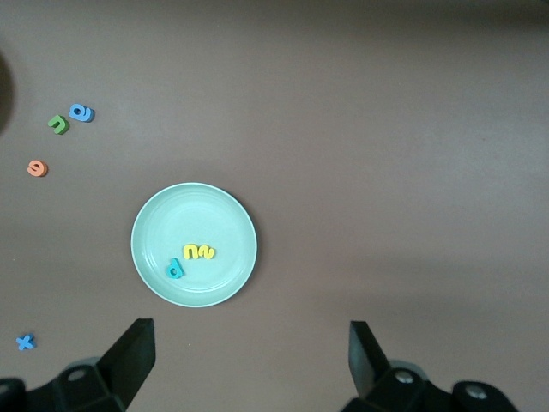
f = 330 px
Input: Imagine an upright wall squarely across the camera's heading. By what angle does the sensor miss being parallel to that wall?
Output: 85°
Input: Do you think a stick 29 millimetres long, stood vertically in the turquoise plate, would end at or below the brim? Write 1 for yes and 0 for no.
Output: 0
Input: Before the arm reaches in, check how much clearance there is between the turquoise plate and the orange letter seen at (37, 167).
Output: 169 millimetres
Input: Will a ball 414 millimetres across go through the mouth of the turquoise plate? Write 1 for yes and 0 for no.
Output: 0
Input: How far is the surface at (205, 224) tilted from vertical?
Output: 89°
